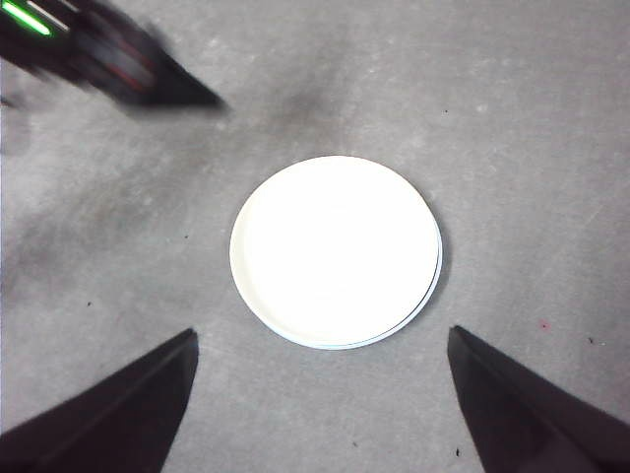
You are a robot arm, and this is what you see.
Question: Distance of the white plate at (335, 250) from the gripper fingertips in centimetres?
Answer: 33.7 centimeters

